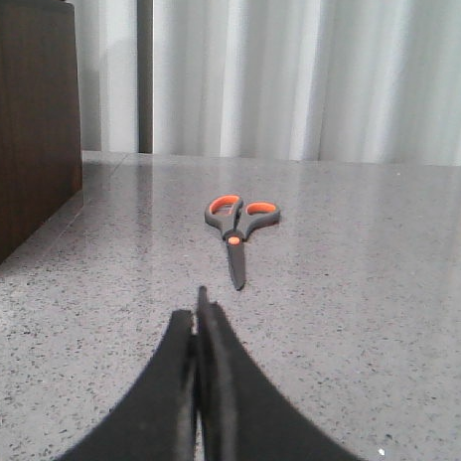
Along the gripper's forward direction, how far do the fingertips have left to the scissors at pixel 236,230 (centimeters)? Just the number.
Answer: 33.3
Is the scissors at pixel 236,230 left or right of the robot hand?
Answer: right
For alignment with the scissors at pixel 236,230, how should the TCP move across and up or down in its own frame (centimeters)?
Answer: right 3.9 / down 11.0
